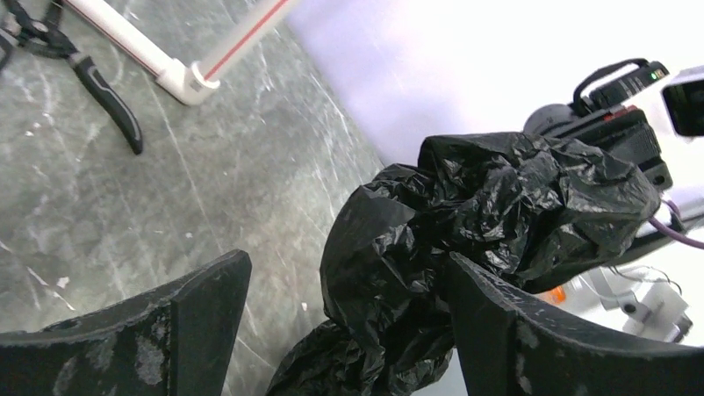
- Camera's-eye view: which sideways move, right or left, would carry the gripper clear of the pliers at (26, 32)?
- right
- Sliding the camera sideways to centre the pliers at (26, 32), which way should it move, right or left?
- left
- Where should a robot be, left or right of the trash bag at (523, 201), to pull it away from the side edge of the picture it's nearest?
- left
